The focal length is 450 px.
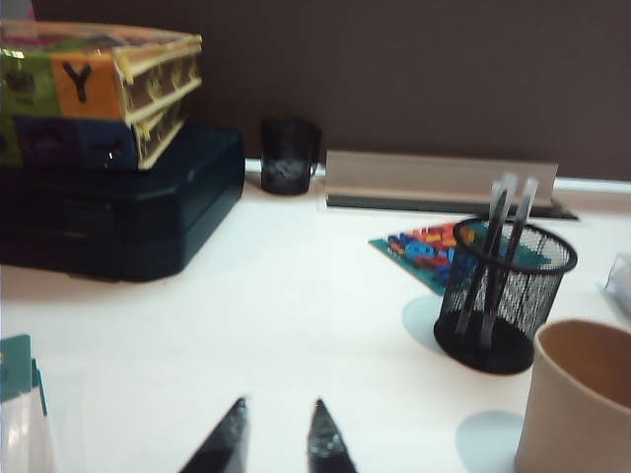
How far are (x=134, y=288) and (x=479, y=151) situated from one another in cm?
56.1

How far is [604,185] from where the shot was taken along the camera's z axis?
787mm

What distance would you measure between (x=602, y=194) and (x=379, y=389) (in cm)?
65.2

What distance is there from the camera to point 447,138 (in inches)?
28.15

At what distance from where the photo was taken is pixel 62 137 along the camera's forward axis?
1.358 ft

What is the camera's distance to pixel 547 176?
71.8cm

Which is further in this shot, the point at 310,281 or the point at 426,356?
the point at 310,281

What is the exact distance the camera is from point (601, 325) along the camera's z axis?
0.264m

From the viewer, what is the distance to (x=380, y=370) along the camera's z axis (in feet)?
1.143

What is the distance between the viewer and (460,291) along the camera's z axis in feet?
1.153

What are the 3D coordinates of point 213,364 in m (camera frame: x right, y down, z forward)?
(-0.084, 0.096, 0.340)

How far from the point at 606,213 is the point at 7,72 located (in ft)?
2.557

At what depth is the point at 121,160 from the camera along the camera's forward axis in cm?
43.0

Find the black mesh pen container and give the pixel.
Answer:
[505, 297]

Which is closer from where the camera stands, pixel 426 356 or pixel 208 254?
pixel 426 356

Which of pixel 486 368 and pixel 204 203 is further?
pixel 204 203

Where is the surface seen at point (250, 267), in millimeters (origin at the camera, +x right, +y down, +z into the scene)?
(-77, 31, 469)

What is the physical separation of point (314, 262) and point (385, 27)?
1.204 feet
